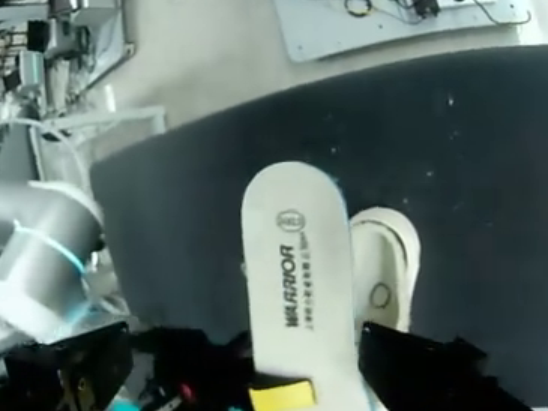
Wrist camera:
Question: How far from the camera would you say the spot at pixel (356, 221) is? Tell me briefly.
Answer: 27.7 cm from the camera.

Question: Which would the camera see as farther away: the flat white insole at pixel (301, 299) or the spot at pixel (182, 141)? Tell me briefly.
Answer: The spot at pixel (182, 141) is the more distant one.

Question: Camera-to-spot at pixel (194, 51) range? Tell me briefly.
Answer: Around 130.0 cm.

Question: From this vantage point, how far off is the spot at pixel (257, 110)? Tell me briefly.
Answer: Maybe 34.1 cm.

Question: camera distance: the spot at pixel (416, 216) less than the spot at pixel (179, 107)?
Answer: Yes.

Question: How far away from the viewer does the spot at pixel (332, 96) sit? Tell me briefly.
Answer: I'd estimate 29.0 cm.

